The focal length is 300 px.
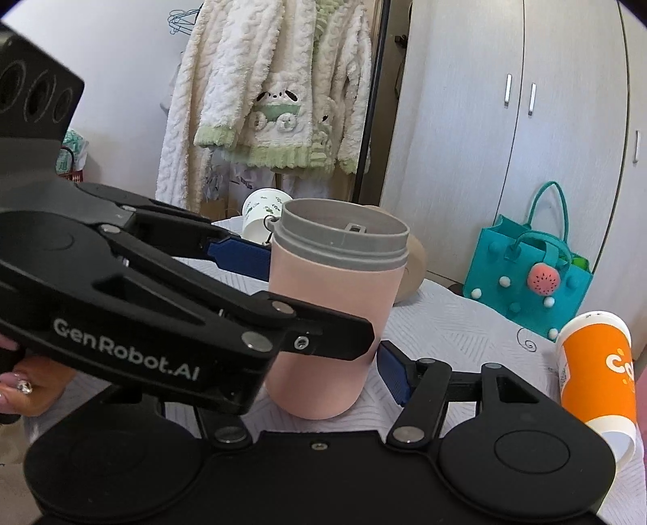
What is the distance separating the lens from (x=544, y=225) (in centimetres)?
63.5

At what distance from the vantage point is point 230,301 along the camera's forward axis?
3.00 inches

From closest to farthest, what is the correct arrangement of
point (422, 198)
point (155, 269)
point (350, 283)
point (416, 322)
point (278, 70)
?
1. point (155, 269)
2. point (350, 283)
3. point (416, 322)
4. point (278, 70)
5. point (422, 198)

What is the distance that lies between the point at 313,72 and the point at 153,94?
0.896 metres

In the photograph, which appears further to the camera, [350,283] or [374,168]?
[374,168]

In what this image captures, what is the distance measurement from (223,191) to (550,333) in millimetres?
1452

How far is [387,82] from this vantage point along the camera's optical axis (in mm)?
968

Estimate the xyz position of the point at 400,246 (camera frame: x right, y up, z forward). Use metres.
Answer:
(0.031, 0.012, 0.110)

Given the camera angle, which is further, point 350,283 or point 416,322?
point 416,322

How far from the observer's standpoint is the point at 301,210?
132 mm

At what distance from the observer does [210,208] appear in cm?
136.6

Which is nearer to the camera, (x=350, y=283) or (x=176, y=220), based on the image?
(x=350, y=283)

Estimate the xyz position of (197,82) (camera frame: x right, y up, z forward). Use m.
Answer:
(-0.371, 0.602, 0.715)

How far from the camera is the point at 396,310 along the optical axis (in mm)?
287

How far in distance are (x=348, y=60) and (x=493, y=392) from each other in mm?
897

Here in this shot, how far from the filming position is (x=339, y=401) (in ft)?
0.460

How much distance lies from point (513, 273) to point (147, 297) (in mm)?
695

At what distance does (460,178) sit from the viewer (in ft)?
2.426

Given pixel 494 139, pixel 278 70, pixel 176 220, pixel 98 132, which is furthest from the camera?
pixel 98 132

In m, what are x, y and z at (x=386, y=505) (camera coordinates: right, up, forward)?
(0.011, -0.037, 0.037)

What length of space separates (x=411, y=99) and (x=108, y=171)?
123.7cm

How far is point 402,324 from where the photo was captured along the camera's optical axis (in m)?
0.265

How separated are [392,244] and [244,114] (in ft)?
2.054
